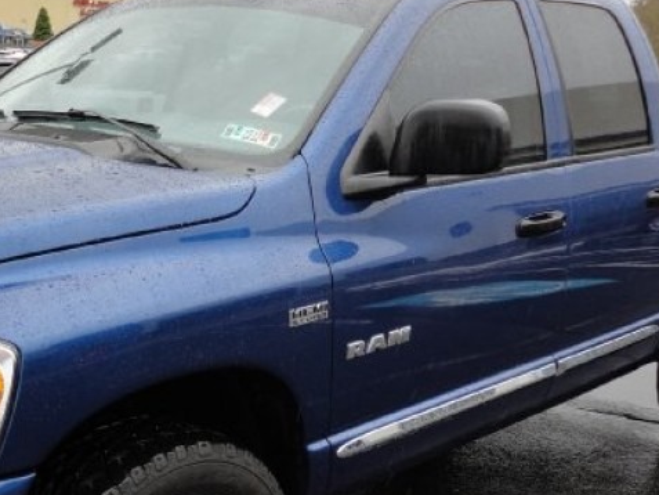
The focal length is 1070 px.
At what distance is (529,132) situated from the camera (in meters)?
3.64

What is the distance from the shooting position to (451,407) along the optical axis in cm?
319

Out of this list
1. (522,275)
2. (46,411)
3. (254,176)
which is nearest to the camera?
(46,411)

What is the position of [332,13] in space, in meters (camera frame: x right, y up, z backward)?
(0.00, 0.69, -3.26)

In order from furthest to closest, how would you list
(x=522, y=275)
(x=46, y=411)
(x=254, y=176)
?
(x=522, y=275) > (x=254, y=176) > (x=46, y=411)

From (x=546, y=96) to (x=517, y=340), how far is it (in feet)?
2.84

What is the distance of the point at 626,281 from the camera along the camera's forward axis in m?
4.04

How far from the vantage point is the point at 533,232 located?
11.2ft

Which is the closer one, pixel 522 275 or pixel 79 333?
pixel 79 333

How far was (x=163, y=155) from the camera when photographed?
9.20 feet

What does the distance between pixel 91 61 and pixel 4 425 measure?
181 cm

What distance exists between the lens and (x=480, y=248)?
318 centimetres

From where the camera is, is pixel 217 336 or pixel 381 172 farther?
pixel 381 172

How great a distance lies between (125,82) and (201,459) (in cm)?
142

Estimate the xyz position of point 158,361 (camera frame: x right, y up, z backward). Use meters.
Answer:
(-0.36, -0.24, -2.23)

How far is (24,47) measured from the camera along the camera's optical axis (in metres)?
47.9

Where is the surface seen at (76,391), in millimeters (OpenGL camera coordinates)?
(-502, -286, -2072)

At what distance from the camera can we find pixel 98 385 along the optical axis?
2114 millimetres

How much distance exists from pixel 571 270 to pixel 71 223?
194 cm

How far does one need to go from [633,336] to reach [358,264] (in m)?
1.81

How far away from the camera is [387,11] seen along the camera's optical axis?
3.21m

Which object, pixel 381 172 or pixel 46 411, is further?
pixel 381 172

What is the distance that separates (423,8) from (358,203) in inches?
30.5
